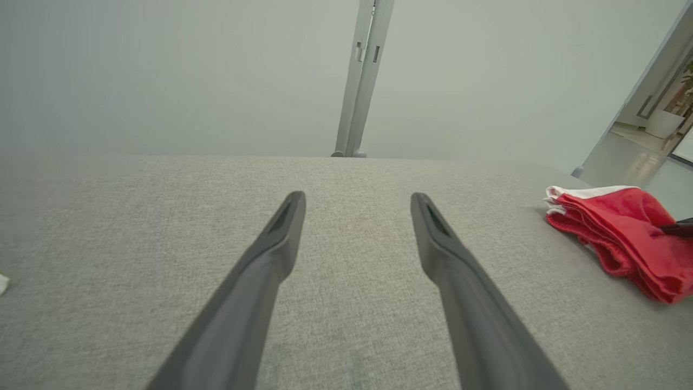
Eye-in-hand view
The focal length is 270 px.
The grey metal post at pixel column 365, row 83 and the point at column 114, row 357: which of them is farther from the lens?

the grey metal post at pixel column 365, row 83

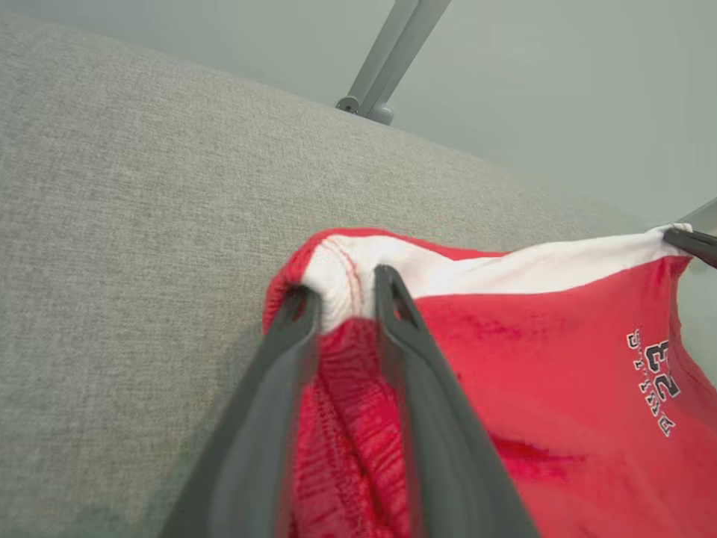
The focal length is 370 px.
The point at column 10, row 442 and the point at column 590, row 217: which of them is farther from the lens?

the point at column 590, row 217

